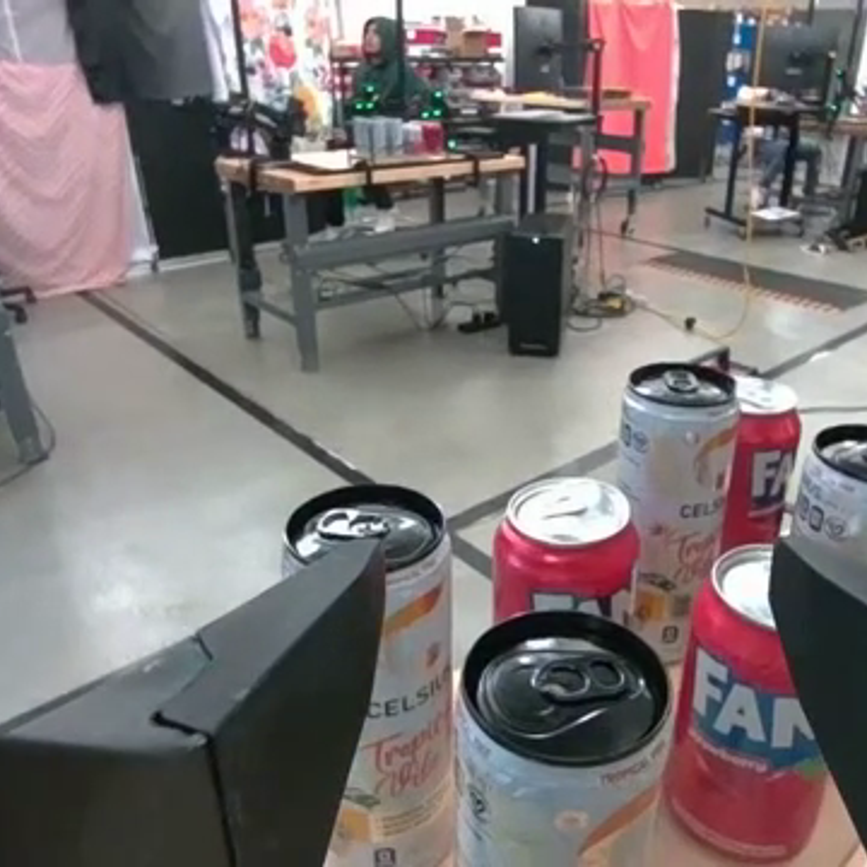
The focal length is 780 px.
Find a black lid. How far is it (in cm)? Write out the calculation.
Position in the image: (668, 384)
Opposite edges: (629, 385), (733, 385)
Size in the image = 733 − 629 = 104 px
True size ≈ 5.1 cm
Distance = focal length × true size ÷ size in the image = 780 × 5.1 ÷ 104 = 38.2 cm
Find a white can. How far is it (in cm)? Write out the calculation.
Position in the image: (567, 687)
Opposite edges: (458, 738), (667, 741)
Size in the image = √((667 − 458)² + (741 − 738)²) = 209 px
True size ≈ 5.1 cm
Distance = focal length × true size ÷ size in the image = 780 × 5.1 ÷ 209 = 19.0 cm
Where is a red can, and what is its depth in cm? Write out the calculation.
Position in the image: (567, 540)
Opposite edges: (495, 549), (637, 552)
Size in the image = √((637 − 495)² + (552 − 549)²) = 142 px
True size ≈ 6.0 cm
Distance = focal length × true size ÷ size in the image = 780 × 6.0 ÷ 142 = 33.0 cm
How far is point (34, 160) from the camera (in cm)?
437.5
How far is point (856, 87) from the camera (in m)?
5.47
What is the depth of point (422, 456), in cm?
278.8
